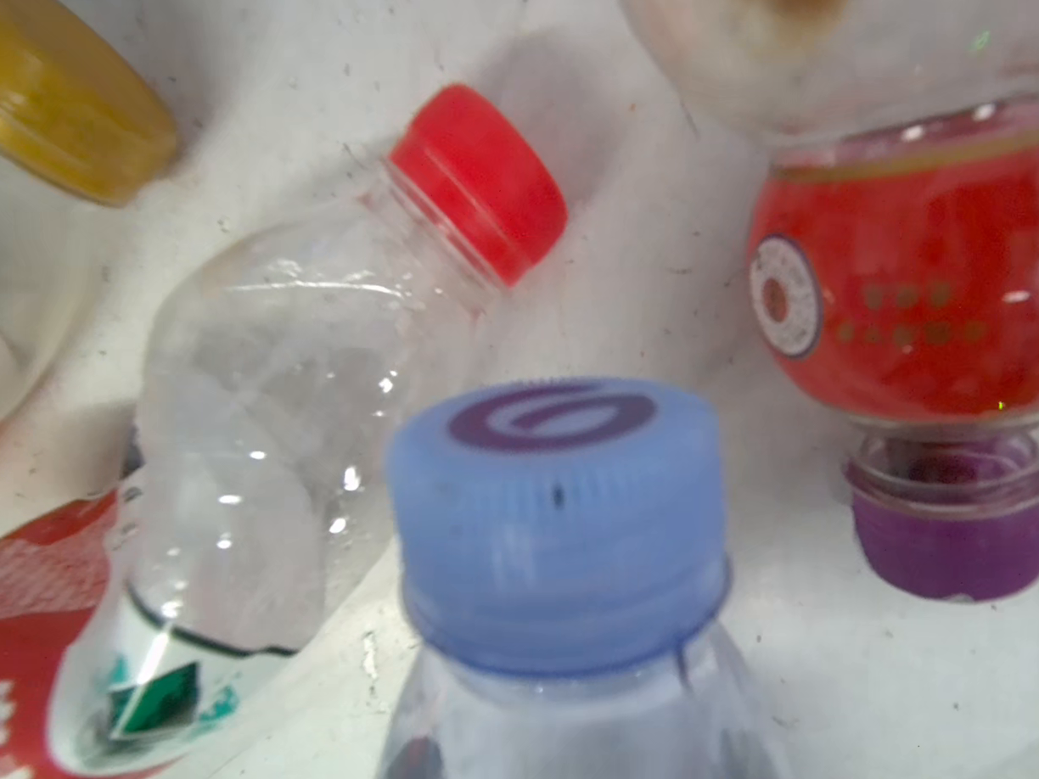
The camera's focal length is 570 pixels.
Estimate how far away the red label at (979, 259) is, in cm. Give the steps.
Physical size ≈ 3.3 cm
Edges: (956, 143), (1010, 412)
Size in the image = √((1010 - 956)² + (412 - 143)²) = 274 px
Depth = focal length × physical size / size in the image = 570 × 3.3 / 274 = 6.9 cm
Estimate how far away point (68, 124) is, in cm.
9.7
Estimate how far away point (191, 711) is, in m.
0.09
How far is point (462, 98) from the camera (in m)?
0.10
